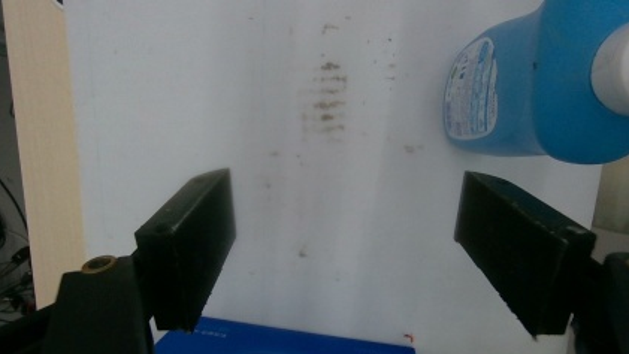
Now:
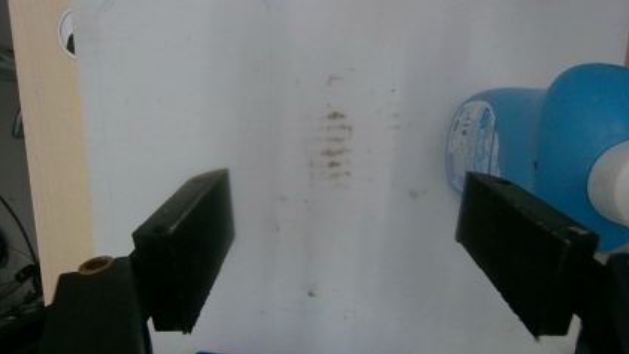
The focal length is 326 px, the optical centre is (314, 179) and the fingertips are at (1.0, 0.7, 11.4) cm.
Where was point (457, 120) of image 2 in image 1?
[456, 67]
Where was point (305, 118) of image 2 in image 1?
[299, 69]
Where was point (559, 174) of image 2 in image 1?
[560, 70]
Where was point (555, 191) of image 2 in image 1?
[555, 92]
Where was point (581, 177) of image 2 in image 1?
[585, 68]
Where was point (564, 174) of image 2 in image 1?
[565, 69]
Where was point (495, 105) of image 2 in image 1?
[494, 35]
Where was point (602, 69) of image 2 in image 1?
out of view
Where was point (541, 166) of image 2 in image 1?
[540, 66]
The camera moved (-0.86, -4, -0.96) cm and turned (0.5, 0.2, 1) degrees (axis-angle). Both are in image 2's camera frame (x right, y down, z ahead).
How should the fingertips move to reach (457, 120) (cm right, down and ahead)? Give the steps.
Same point in image 1: (456, 67)
Lens distortion: small
With the camera's turn undone = (456, 67) rotated by (-0.5, -0.2, -1) degrees = (452, 68)
Disparity in y = 68 - 120 = -52 px
Pixels from centre = 68 - 179 = -111 px
Depth = (focal length * move down - pixels from centre * move ahead) / disparity = (326 * (-4) - (-111) * (-0.96)) / (-52) = (-1304 - 106.56) / (-52) = -1410.56 / (-52) = 27.1 cm
Right of the camera = (x - centre x) * depth / focal length = (457 - 314) * 27.1 / 326 = 11.9 cm
Down from the camera = (y - centre y) * depth / focal length = (120 - 179) * 27.1 / 326 = -4.9 cm
Offset = (right, down, depth) - fingertips = (11.9, -4.9, 27.1) - (1.0, 0.7, 11.4) = (10.9, -5.6, 15.7) cm
Between the fingers? no
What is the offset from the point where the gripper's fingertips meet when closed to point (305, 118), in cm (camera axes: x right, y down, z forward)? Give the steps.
Same point in image 1: (299, 69)
Lens distortion: small
With the camera's turn undone = (299, 69) rotated by (-0.5, -0.2, -1) degrees = (296, 72)
Disparity in y = 72 - 118 = -46 px
Pixels from centre = 72 - 179 = -107 px
Depth = (focal length * move down - pixels from centre * move ahead) / disparity = (326 * (-4) - (-107) * (-0.96)) / (-46) = (-1304 - 102.72) / (-46) = -1406.72 / (-46) = 30.6 cm
Right of the camera = (x - centre x) * depth / focal length = (305 - 314) * 30.6 / 326 = -0.8 cm
Down from the camera = (y - centre y) * depth / focal length = (118 - 179) * 30.6 / 326 = -5.7 cm
Offset = (right, down, depth) - fingertips = (-0.8, -5.7, 30.6) - (1.0, 0.7, 11.4) = (-1.8, -6.4, 19.2) cm
Between the fingers? no
